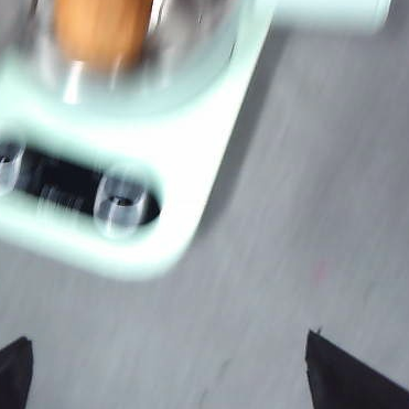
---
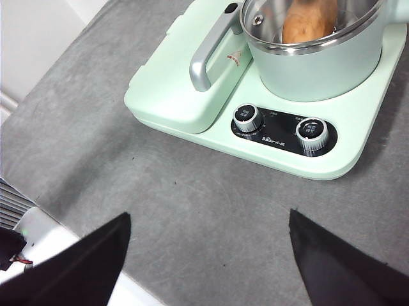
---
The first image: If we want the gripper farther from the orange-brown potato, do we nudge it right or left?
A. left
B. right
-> B. right
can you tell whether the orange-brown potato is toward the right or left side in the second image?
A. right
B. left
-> A. right
